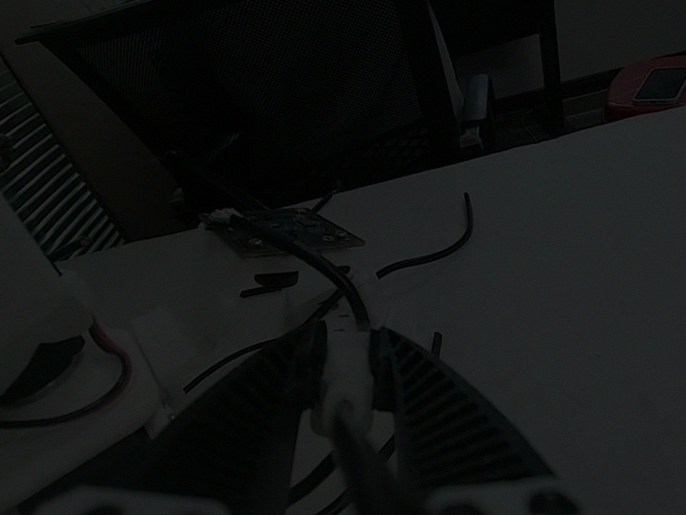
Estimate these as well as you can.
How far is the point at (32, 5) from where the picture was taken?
around 81.3cm
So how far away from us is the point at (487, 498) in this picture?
around 7.5cm
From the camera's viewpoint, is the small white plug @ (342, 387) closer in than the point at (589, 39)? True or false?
true
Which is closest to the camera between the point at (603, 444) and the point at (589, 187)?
the point at (603, 444)
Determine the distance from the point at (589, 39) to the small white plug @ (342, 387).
around 159.2cm
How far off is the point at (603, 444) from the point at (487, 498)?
around 17.5cm
